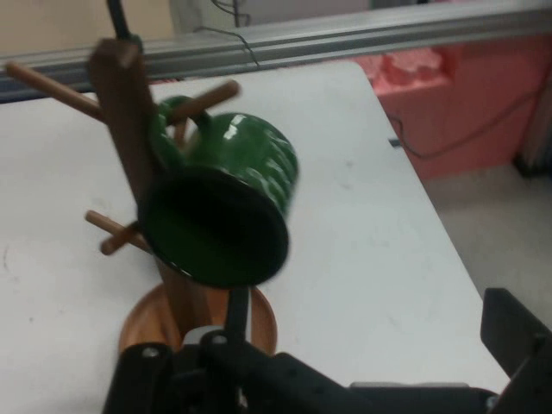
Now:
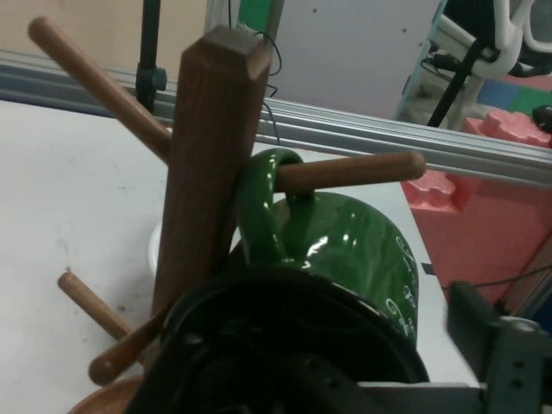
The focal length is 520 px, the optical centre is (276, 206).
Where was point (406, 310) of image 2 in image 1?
[266, 172]
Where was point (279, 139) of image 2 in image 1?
[257, 63]
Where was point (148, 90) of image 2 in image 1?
hidden
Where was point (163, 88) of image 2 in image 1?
[142, 51]
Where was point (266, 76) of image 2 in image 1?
[137, 59]
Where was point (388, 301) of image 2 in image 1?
[248, 168]
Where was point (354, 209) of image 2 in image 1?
[232, 120]
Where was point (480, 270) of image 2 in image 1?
[489, 128]
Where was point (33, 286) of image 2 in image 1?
[84, 236]
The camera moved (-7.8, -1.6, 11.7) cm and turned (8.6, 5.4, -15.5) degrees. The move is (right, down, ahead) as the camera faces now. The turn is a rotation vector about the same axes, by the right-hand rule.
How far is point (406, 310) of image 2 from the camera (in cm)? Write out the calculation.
Same point in image 1: (266, 172)
Lens distortion: small
With the camera's turn undone = (266, 172) rotated by (-8.6, -5.4, 15.5) degrees = (216, 241)
Parallax in x = 216 − 406 = -190 px
Pixels from centre = 216 − 276 = -60 px
Depth = (focal length × move right − pixels from centre × move ahead) ÷ parallax = (520 × (-7.8) − (-60) × 11.7) ÷ (-190) = (-4056 − (-702)) ÷ (-190) = -3354 ÷ (-190) = 17.7 cm
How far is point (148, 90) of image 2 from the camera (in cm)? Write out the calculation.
Same point in image 1: hidden, so can't triangulate
Estimated depth ≈ 75.5 cm
